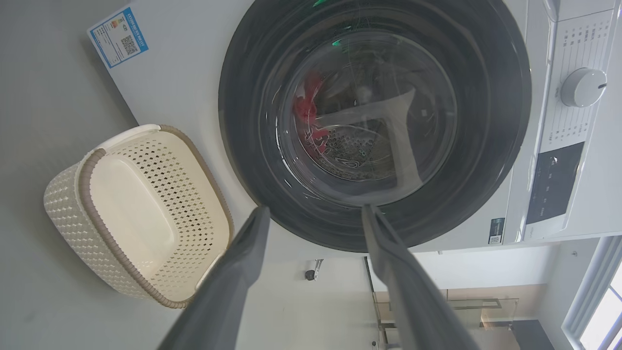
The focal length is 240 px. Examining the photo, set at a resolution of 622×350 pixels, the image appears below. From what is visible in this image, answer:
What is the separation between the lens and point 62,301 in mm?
329

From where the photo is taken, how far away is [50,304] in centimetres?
31.4

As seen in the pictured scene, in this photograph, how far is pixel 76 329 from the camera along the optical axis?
337mm
